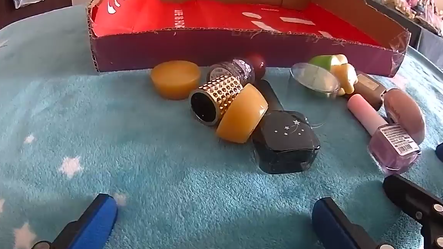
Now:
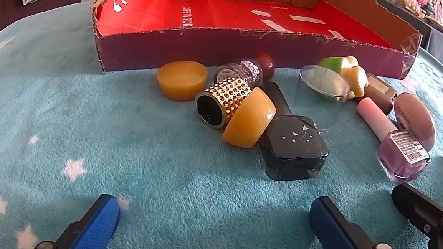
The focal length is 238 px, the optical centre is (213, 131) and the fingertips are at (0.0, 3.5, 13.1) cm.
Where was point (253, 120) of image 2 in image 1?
[246, 115]
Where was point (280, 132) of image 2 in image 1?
[272, 126]
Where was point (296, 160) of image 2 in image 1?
[288, 154]
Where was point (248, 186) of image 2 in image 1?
[243, 179]
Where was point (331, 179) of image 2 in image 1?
[323, 172]
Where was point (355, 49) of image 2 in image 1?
[345, 47]
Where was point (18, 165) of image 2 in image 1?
[14, 164]
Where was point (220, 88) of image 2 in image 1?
[213, 85]
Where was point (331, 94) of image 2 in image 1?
[321, 89]
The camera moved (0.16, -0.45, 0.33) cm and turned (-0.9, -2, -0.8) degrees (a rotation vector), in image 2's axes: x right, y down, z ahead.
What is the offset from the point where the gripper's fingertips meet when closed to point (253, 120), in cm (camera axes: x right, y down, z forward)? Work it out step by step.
In image 1: (246, 115)
Lens distortion: small
Without the rotation = (246, 115) rotated by (0.9, 2, 0.8) degrees = (255, 112)
Parallax in y = 112 − 120 = -8 px, too small to triangulate
Estimated depth ≈ 12.4 cm
Right of the camera = (x − centre x) × depth ÷ focal length = (253 − 213) × 12.4 ÷ 238 = 2.1 cm
Down from the camera = (y − centre y) × depth ÷ focal length = (120 − 131) × 12.4 ÷ 238 = -0.6 cm
From the fingertips = (right, down, depth) − fingertips = (2.1, -0.6, 12.4) − (0.0, 3.5, 13.1) = (2.1, -4.1, -0.7) cm
Between the fingers? no
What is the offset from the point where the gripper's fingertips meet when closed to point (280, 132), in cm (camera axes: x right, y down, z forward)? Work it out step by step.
In image 1: (272, 126)
Lens distortion: small
Without the rotation = (272, 126) rotated by (0.9, 2, 0.8) degrees = (281, 123)
Parallax in y = 123 − 132 = -9 px, too small to triangulate
Estimated depth ≈ 12.6 cm
Right of the camera = (x − centre x) × depth ÷ focal length = (280 − 213) × 12.6 ÷ 238 = 3.5 cm
Down from the camera = (y − centre y) × depth ÷ focal length = (132 − 131) × 12.6 ÷ 238 = 0.1 cm
From the fingertips = (right, down, depth) − fingertips = (3.5, 0.1, 12.6) − (0.0, 3.5, 13.1) = (3.5, -3.4, -0.5) cm
Between the fingers? no
